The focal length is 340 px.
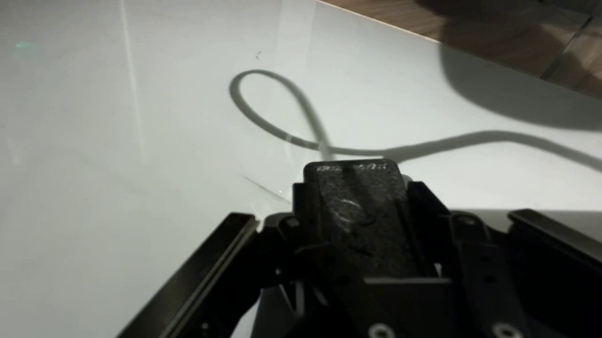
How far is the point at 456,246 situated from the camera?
0.10 m

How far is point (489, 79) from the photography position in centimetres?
43.7

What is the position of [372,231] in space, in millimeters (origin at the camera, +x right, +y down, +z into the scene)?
(31, 27, 148)

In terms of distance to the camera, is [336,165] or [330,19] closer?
[336,165]

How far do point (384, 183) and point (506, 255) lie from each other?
0.06 m

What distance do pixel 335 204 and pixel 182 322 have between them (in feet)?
0.30

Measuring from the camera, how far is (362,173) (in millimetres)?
170

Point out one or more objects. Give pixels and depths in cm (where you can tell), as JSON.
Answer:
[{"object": "glossy pale counter", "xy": [141, 258]}, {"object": "black rectangular block", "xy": [362, 226], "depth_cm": 15.0}]

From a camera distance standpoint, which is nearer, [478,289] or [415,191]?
[478,289]

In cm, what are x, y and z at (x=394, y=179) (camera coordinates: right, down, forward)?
(4.6, 0.5, 16.7)

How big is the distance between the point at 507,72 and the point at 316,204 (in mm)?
442

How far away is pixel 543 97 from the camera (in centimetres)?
41.3

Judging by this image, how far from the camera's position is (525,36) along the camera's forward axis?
0.67 metres

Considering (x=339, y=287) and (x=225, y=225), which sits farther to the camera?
(x=225, y=225)

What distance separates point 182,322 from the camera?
7.9 centimetres

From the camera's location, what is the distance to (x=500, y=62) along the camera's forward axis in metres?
0.51

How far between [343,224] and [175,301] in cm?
8.2

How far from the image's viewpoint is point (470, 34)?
61.8cm
